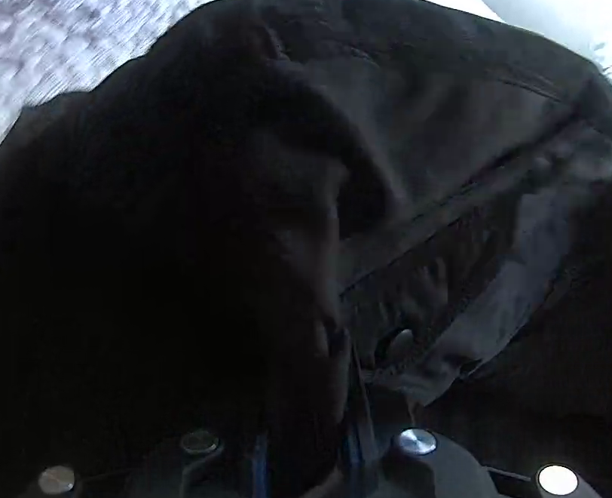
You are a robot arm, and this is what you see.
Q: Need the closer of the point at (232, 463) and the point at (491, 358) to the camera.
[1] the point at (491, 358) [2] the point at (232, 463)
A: 2
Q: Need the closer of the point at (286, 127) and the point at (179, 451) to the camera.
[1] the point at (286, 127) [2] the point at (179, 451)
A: 2
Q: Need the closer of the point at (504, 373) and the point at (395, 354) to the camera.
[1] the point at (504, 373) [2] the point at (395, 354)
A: 2
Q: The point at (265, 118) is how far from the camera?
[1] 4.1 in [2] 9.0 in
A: 1
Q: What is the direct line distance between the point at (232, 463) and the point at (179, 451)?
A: 0.4 in
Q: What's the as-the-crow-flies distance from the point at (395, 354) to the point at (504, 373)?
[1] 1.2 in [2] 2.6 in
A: 2
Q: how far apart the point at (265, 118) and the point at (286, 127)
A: 0.2 in
